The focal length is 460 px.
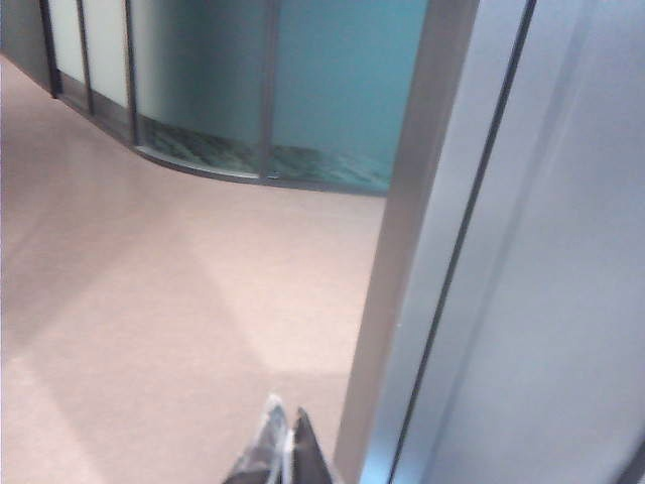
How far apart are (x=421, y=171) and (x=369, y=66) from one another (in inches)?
75.74

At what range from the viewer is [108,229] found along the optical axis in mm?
1652

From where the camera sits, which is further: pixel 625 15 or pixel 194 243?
pixel 194 243

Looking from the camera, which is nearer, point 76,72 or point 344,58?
point 344,58

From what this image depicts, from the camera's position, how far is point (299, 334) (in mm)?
1303

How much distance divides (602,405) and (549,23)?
0.301 meters

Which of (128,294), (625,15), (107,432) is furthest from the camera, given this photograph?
(128,294)

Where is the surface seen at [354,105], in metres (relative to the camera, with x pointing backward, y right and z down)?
(-2.121, 0.107, -0.639)

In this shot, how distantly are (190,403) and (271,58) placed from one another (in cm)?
148.7

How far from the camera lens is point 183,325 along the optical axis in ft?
4.156

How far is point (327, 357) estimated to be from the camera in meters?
1.235

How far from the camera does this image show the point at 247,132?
214.0cm

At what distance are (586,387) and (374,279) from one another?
0.601ft

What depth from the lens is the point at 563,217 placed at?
0.922 feet

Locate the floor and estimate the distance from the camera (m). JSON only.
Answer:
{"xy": [152, 304], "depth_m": 1.325}

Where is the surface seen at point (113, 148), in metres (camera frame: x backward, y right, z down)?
(-2.351, -1.113, -0.483)

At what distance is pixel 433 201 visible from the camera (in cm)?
25.7

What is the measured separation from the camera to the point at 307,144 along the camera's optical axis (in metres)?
2.190
